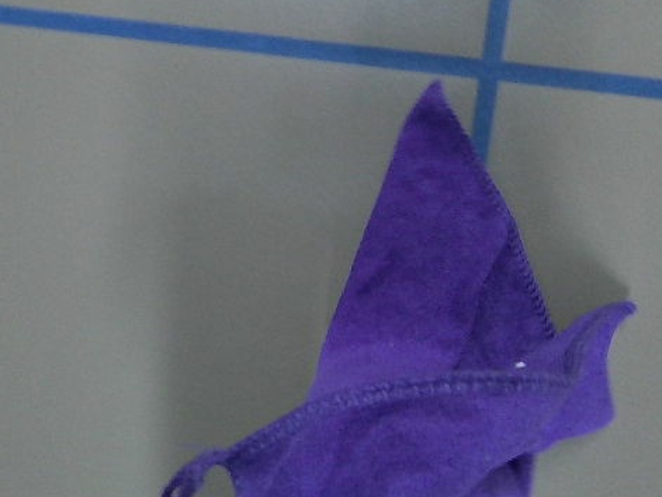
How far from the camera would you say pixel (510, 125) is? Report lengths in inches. Approximately 13.1 in.
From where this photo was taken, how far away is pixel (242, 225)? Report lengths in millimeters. Approximately 345 mm.
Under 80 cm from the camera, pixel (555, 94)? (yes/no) Yes.
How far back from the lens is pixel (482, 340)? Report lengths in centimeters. Approximately 33.7 cm.
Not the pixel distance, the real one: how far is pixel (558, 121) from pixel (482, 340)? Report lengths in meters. Approximately 0.117 m.
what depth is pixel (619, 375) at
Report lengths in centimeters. Approximately 33.6 cm.
